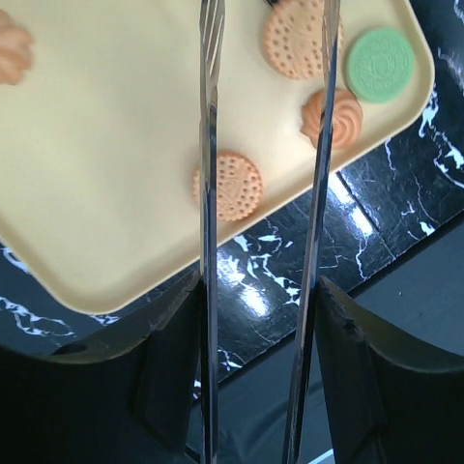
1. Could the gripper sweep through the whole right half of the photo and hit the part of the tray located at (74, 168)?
No
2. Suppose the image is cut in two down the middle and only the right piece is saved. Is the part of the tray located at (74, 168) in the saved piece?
No
